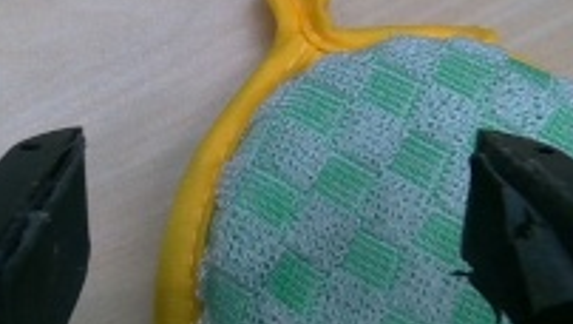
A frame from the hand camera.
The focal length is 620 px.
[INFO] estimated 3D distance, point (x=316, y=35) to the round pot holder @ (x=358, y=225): 0.05 meters
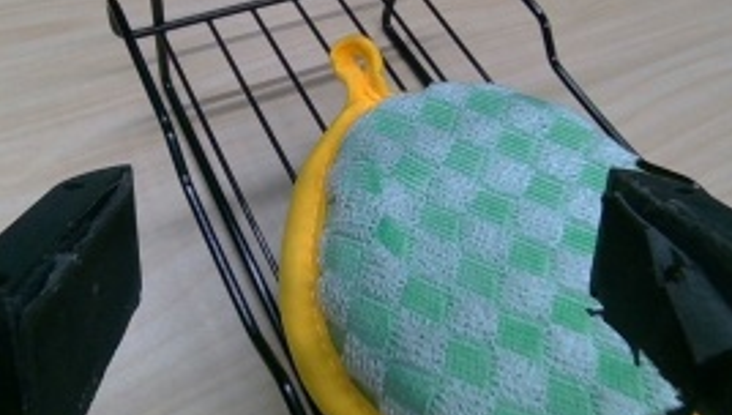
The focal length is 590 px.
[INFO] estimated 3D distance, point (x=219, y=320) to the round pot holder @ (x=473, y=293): 0.09 meters
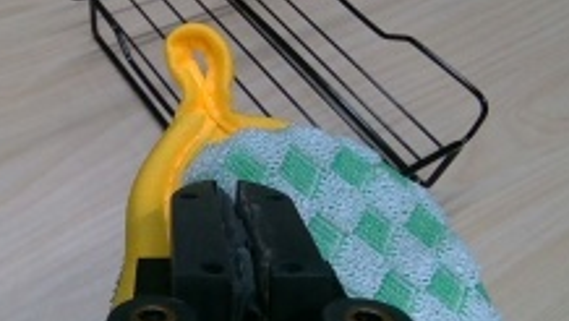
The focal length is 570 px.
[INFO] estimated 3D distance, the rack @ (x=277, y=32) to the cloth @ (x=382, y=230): 0.27 meters
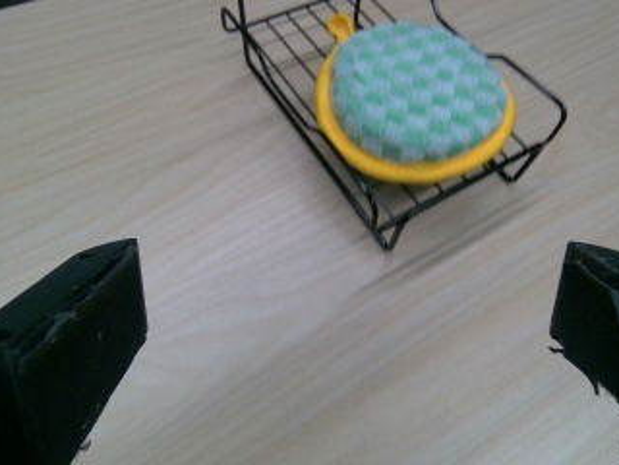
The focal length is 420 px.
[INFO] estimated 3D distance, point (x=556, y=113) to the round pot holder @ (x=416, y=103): 0.16 meters
